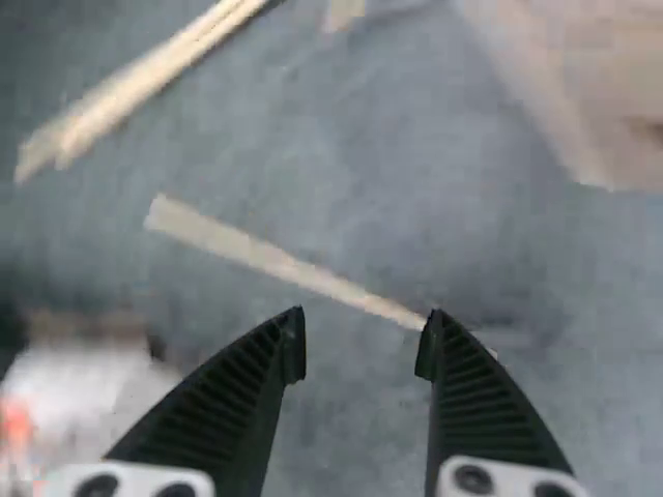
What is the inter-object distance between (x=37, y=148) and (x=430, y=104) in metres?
0.183

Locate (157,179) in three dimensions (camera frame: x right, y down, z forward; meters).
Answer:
(-0.079, -0.030, 0.221)

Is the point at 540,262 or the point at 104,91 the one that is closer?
the point at 104,91

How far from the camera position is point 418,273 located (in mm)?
255

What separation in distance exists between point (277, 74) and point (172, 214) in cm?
8.3

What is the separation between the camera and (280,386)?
110 millimetres

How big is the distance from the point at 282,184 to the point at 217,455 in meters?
0.163

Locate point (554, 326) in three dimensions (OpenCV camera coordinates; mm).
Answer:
(133, 48, 276)

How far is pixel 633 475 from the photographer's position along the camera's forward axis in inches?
12.49

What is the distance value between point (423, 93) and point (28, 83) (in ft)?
0.583

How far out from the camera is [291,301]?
24.8 cm

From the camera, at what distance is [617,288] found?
275 mm

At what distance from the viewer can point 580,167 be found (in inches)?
9.85

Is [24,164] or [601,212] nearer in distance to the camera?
[24,164]

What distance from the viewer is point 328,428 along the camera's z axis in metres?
0.272

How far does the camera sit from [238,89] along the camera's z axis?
21.6cm

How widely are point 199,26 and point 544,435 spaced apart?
7.93 inches

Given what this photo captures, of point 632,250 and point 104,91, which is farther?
point 632,250

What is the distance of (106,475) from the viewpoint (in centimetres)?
7.2

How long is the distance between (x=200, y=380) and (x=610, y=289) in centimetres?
26.1

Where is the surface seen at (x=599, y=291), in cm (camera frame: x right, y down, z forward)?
(15.8, 2.7, 27.4)
